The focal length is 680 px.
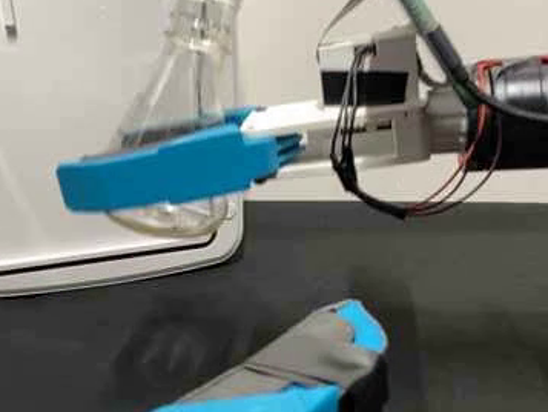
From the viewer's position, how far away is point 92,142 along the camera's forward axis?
590 mm

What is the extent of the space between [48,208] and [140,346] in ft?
0.535

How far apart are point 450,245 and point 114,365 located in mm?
364

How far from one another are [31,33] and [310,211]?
0.371 meters

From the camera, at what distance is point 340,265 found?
64.6cm

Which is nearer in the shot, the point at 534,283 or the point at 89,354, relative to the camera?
the point at 89,354

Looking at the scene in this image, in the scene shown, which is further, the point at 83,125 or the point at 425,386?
the point at 83,125

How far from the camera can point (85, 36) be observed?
0.563 meters

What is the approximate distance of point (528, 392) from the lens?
0.445m

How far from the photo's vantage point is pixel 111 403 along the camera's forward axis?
1.438 ft

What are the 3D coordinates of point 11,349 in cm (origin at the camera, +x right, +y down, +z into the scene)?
(-19.8, 10.8, 50.8)

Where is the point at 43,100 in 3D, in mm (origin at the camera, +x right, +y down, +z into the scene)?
(-188, -85, 566)

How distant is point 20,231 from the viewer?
0.586 metres

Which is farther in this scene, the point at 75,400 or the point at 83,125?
the point at 83,125

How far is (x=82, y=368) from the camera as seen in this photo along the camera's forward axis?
48.0 centimetres

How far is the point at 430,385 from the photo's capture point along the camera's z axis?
1.490 feet

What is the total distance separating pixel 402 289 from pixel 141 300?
22.6 centimetres

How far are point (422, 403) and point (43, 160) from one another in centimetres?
36.3

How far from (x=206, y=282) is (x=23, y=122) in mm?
206

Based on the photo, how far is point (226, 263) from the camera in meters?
0.656

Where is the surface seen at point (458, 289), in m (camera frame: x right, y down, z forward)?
(0.158, 0.072, 0.591)
